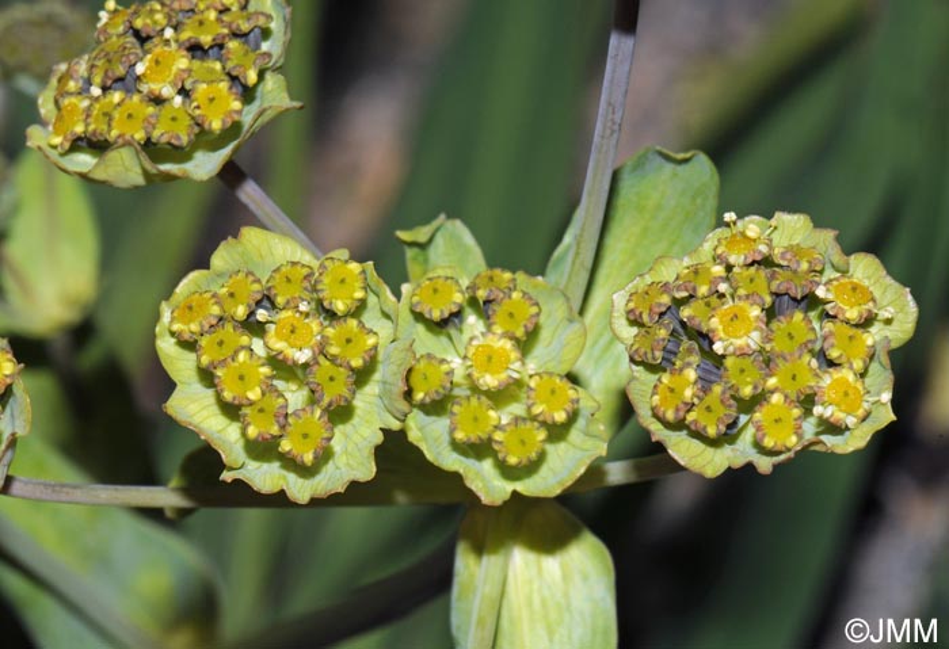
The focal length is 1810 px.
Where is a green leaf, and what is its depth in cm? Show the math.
Pixel: (629, 249)
Opposite edges: (583, 385), (678, 155)
Apparent size = √((678 − 583)² + (385 − 155)²) = 249 px
Real size ≈ 1.5 cm
Distance from the camera = focal length × real size / apparent size = 1810 × 1.5 / 249 = 10.9 cm
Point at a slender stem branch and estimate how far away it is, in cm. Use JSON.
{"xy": [263, 205], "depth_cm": 9.9}
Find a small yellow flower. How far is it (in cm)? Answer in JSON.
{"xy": [777, 423], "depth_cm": 9.0}
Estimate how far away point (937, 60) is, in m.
0.139
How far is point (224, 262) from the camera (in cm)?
9.6
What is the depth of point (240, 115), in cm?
9.8
